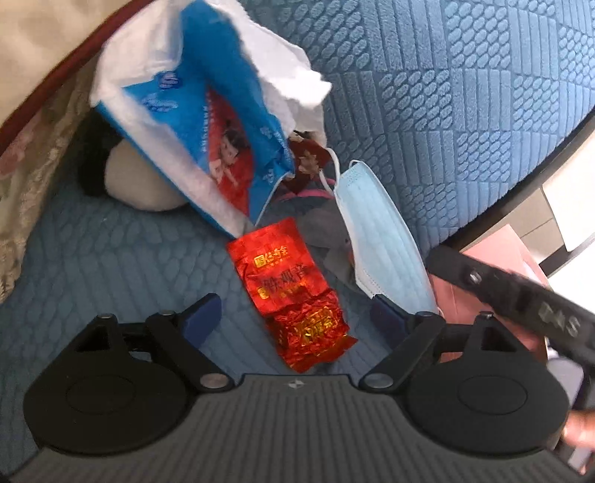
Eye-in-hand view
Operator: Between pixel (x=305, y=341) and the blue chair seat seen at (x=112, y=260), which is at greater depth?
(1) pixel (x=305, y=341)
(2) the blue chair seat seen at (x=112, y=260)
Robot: (1) pixel (x=305, y=341)
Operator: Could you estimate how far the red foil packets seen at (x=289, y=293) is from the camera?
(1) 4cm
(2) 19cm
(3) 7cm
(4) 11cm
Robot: (2) 19cm
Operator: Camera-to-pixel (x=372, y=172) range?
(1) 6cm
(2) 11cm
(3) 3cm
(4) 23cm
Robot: (4) 23cm
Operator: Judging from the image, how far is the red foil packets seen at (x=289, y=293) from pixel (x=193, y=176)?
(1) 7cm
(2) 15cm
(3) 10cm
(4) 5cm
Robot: (3) 10cm
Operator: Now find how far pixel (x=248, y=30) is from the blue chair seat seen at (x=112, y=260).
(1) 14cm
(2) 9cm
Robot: (1) 14cm
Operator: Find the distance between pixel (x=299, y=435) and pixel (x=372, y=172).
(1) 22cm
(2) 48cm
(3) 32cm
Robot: (1) 22cm
